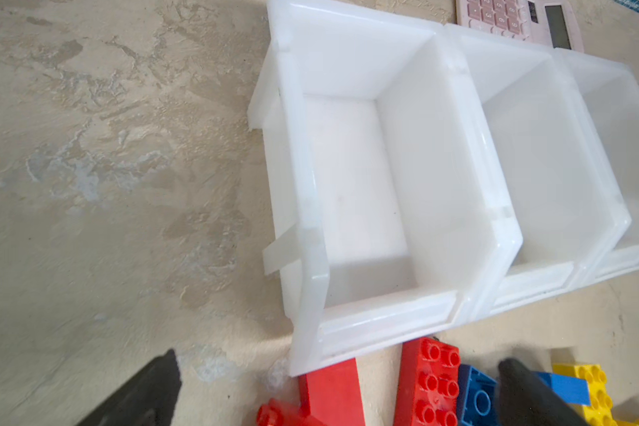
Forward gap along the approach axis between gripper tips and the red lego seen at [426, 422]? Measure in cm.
5.7

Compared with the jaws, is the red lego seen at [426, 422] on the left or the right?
right

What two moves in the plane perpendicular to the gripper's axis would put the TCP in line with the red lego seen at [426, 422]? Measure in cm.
right: 5.3 / down: 11.7

